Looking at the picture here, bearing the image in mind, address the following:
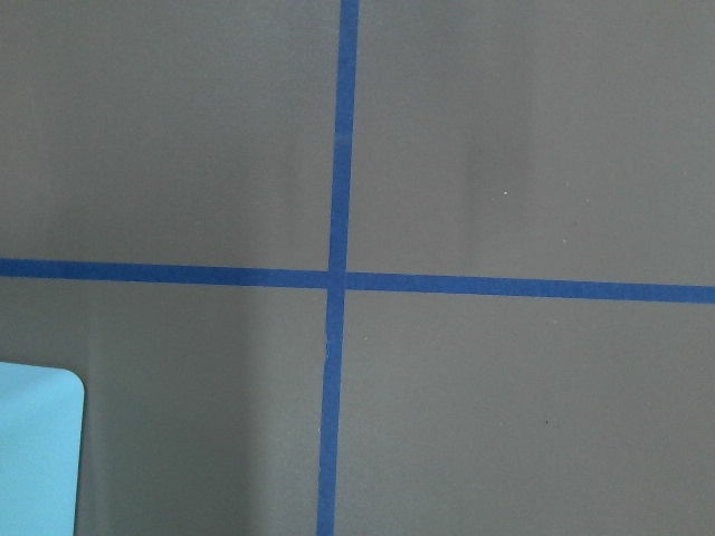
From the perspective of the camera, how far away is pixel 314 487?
0.30 metres

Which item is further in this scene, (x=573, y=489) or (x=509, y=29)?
(x=573, y=489)

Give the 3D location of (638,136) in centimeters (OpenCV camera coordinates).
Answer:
(16.0, -7.4, 29.3)

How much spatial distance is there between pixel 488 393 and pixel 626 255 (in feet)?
0.37

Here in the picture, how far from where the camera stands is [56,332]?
286 millimetres

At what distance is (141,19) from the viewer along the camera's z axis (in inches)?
10.85

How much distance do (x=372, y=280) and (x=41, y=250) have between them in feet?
0.60

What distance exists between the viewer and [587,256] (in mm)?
297

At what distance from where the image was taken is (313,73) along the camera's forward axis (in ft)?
0.93

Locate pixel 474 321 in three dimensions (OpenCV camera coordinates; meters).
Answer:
(0.067, 0.032, 0.297)

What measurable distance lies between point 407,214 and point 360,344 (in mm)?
79

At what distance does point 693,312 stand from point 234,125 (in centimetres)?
28.6

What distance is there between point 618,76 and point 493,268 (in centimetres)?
12.9

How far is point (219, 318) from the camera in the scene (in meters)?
0.29

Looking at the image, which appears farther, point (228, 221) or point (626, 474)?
point (626, 474)

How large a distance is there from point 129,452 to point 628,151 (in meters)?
0.33

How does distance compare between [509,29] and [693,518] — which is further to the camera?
[693,518]

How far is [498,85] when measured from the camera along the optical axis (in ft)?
0.94

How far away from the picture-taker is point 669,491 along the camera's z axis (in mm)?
311

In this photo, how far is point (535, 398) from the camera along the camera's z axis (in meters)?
0.30

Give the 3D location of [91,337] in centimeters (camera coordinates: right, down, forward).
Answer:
(-14.9, 4.0, 28.7)
